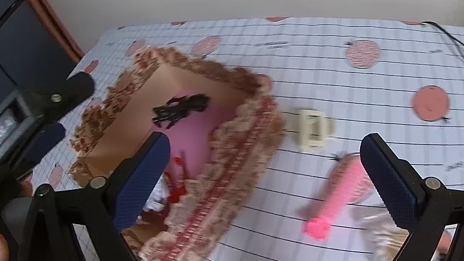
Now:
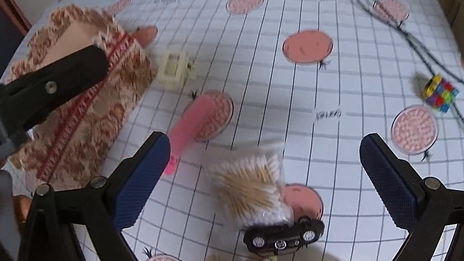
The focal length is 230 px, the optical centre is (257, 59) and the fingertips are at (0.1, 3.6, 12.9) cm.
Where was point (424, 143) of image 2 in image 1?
out of view
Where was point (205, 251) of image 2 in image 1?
out of view
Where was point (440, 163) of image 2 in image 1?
out of view
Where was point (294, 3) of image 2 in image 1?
[408, 56]
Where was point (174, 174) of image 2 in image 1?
[325, 238]
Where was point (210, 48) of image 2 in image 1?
[342, 105]
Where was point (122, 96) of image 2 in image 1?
[259, 163]
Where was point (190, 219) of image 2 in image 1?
out of view
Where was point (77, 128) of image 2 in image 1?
[214, 207]
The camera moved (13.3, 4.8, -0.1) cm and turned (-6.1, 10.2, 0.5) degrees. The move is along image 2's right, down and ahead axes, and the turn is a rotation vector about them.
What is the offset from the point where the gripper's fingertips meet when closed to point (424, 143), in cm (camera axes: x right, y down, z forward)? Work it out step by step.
In image 1: out of view, so can't triangulate
Depth: about 19.6 cm
Right of the camera: about 19.0 cm
Down from the camera: about 9.6 cm
Offset = (right, down, depth) - fingertips = (19.0, 9.6, 19.6) - (0.1, 3.6, 12.9) = (18.9, 6.0, 6.7) cm
Between the fingers? no
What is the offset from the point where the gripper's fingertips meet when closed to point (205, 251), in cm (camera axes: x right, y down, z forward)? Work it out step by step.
In image 1: out of view, so can't triangulate
Depth: about 16.7 cm
Right of the camera: about -5.3 cm
Down from the camera: about 19.5 cm
Offset = (right, down, depth) - fingertips = (-5.3, 19.5, 16.7) - (0.1, 3.6, 12.9) = (-5.4, 15.9, 3.8) cm
Between the fingers? no
